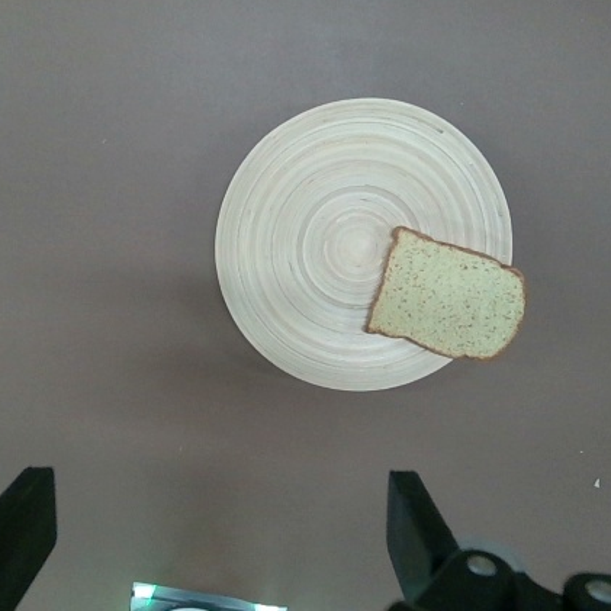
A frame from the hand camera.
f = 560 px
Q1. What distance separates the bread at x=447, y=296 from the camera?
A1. Depth: 55.9 centimeters.

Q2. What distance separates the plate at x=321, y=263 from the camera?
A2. Depth: 59.7 centimeters.

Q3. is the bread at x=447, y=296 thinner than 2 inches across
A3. Nope.

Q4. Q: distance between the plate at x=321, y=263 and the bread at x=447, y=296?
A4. Roughly 13.2 centimeters in a straight line.

